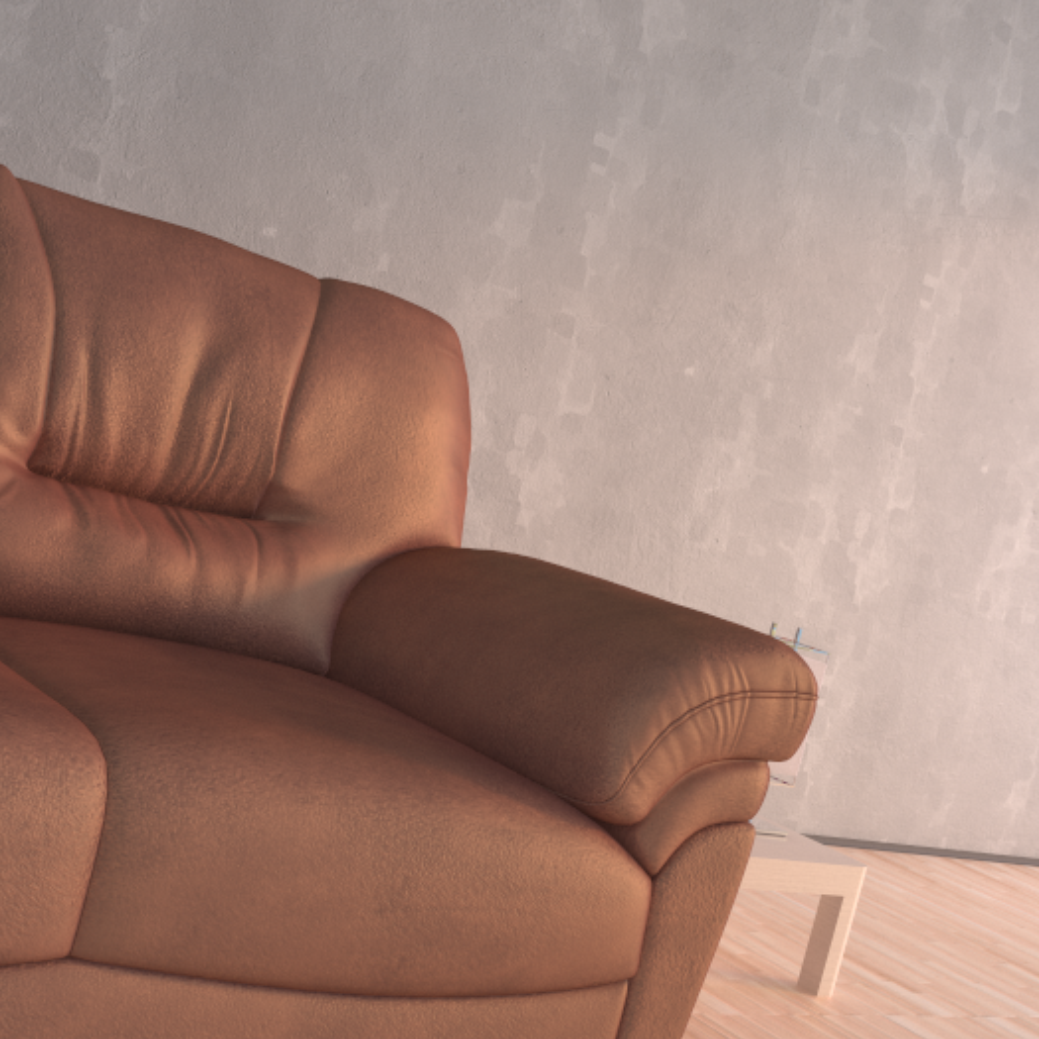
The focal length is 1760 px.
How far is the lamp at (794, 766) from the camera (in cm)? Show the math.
Edges: (801, 626), (759, 832)
Real size ≈ 38.1 cm
Size in pixels = sqrt((801 - 759)^2 + (832 - 626)^2) = 210 px
Distance from the camera = focal length * real size / size in pixels = 1760 * 38.1 / 210 = 319.3 cm
